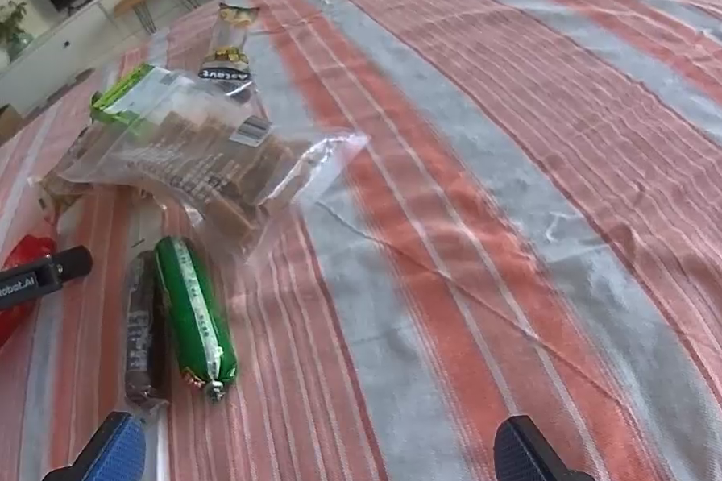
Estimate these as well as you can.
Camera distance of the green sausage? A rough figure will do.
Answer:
Approx. 20 centimeters.
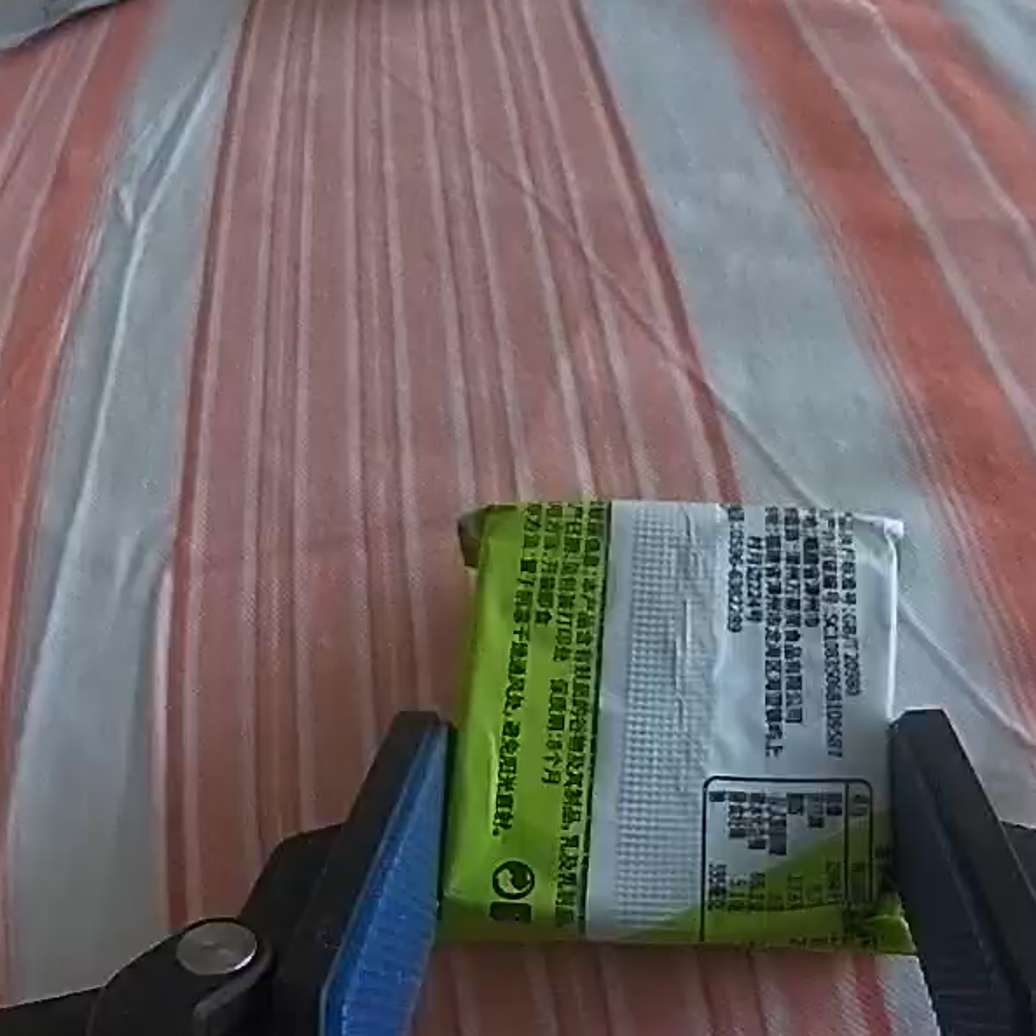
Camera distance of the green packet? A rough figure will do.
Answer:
Approx. 12 centimeters.
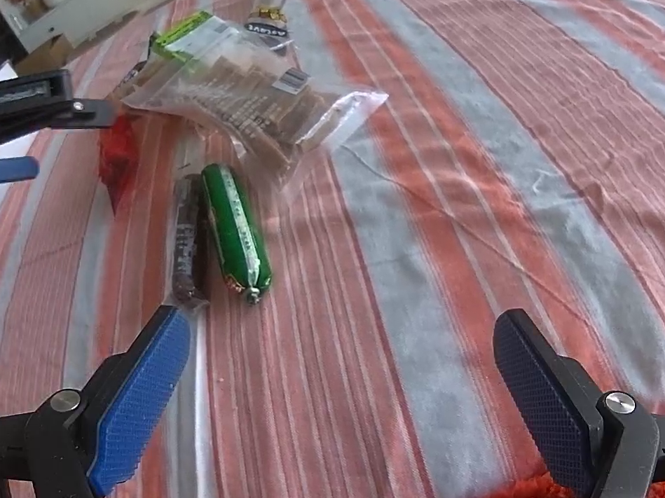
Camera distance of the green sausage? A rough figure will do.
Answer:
Approx. 20 centimeters.
